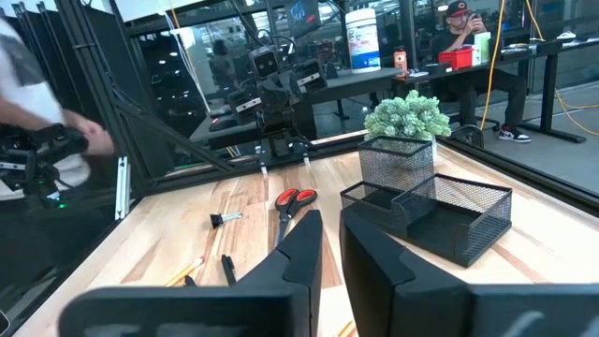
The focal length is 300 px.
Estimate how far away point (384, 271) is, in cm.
6.3
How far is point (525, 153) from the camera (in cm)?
248.7
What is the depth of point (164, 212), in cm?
62.4
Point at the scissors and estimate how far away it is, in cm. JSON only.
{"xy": [294, 197], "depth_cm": 55.7}
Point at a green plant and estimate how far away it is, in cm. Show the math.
Position in the image: (410, 118)
Opposite edges: (369, 114), (446, 115)
Size in the image = √((446 - 369)² + (115 - 114)²) = 77 px
Physical size ≈ 13.9 cm
Depth = focal length · physical size / size in the image = 300 · 13.9 / 77 = 54.2 cm
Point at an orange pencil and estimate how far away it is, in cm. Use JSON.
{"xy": [198, 261], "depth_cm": 43.2}
